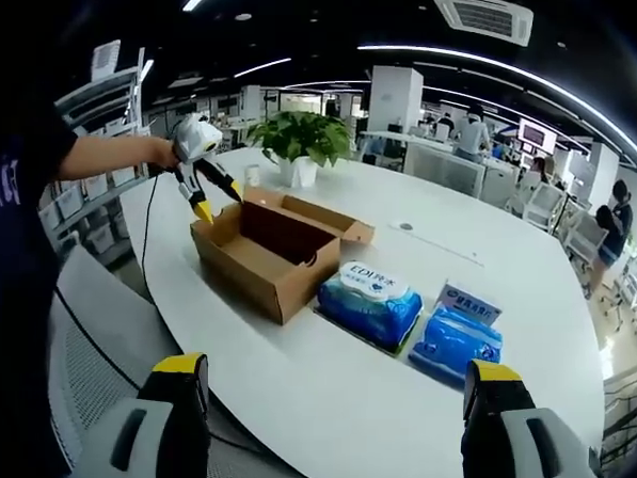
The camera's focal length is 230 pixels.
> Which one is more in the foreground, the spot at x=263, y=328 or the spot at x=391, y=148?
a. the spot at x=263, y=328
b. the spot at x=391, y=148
a.
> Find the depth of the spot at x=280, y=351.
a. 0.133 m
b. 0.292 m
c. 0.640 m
b.
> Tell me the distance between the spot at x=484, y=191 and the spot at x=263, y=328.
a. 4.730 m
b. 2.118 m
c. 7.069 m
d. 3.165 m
d.
